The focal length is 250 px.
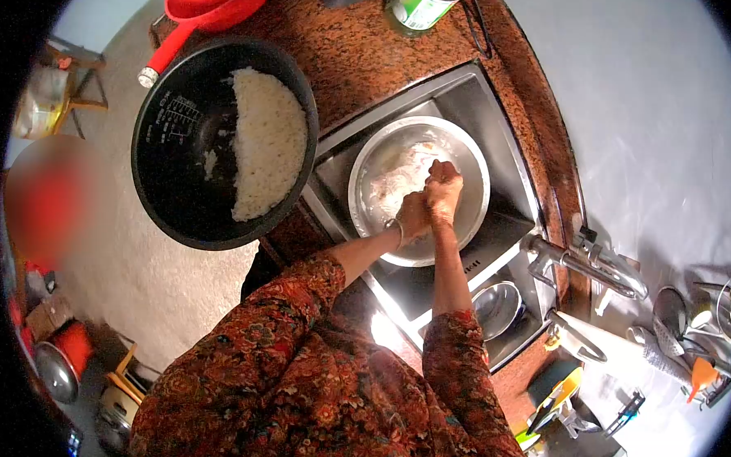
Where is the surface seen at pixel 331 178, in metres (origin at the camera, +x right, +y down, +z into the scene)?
(-0.081, -0.118, 0.596)

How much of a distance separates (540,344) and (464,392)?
25.38 inches

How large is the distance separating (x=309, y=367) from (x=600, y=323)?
2.889ft

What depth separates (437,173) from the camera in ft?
1.391

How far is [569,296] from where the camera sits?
0.580 meters

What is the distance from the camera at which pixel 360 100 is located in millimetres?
368

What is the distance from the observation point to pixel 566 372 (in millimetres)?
660

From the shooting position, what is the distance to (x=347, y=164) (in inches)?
23.63

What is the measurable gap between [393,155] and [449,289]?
364 mm

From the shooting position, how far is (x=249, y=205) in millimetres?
311

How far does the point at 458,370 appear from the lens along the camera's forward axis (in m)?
0.274

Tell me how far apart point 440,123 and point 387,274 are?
16.41 inches

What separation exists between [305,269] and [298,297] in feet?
0.130

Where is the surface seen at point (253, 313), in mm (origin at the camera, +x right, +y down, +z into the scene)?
(-112, 84, 223)

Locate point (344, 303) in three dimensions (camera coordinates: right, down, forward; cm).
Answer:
(-4.0, 14.0, 45.9)

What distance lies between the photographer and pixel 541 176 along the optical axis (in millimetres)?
463

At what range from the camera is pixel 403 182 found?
61.3 centimetres

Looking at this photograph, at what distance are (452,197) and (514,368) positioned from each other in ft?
2.214
